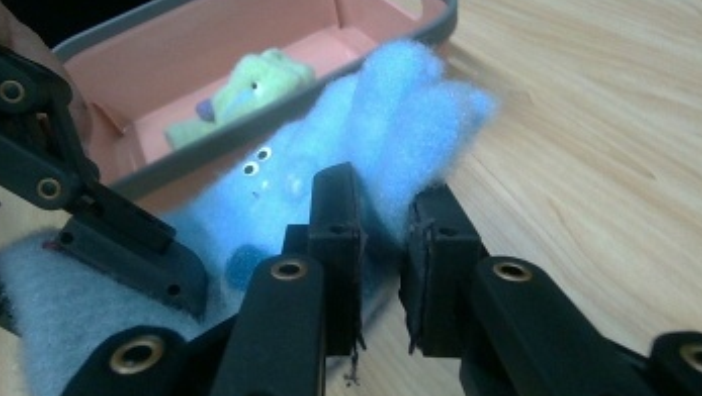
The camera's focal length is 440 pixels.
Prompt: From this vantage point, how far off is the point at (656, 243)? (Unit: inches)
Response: approx. 9.7 in

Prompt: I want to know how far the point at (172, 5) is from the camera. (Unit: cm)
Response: approx. 34.5 cm

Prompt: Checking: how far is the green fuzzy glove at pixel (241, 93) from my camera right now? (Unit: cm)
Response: approx. 30.7 cm

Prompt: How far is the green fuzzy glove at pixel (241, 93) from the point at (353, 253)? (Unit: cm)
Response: approx. 25.8 cm

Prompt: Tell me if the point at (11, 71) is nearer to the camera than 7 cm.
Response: no

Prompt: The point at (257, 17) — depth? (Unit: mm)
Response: approx. 383 mm

